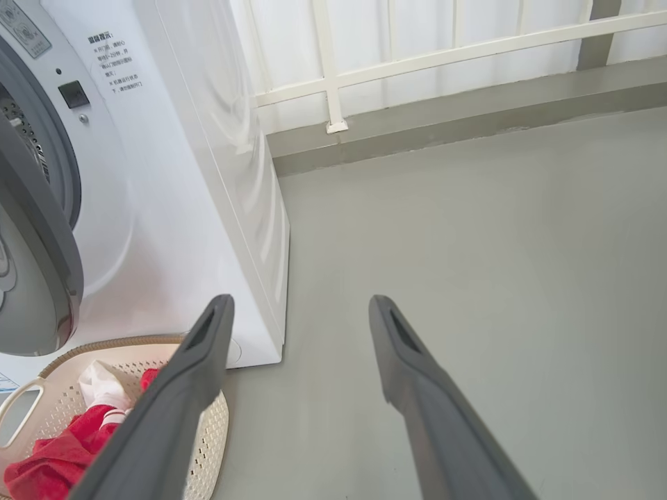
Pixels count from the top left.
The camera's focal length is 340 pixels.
Between the surface at [615, 241] and the surface at [584, 91], the more distant from the lens is the surface at [584, 91].
Between the darker grey kerb at [472, 114] and the surface at [262, 481], the more distant from the lens is the darker grey kerb at [472, 114].
In camera coordinates, the white railing at [325, 66] has a depth of 100.3 cm.
The distance separating the white railing at [325, 66] and the darker grey kerb at [472, 114] is roughly 45.1 cm.
The camera sees the surface at [336, 171] at a depth of 105.7 cm.
In this image, the depth of the surface at [494, 53] is roughly 107.4 cm.
Going straight from the surface at [453, 140] to the surface at [584, 91] covers 37.4 cm.
Looking through the camera, the surface at [453, 140] is about 107.5 cm away.
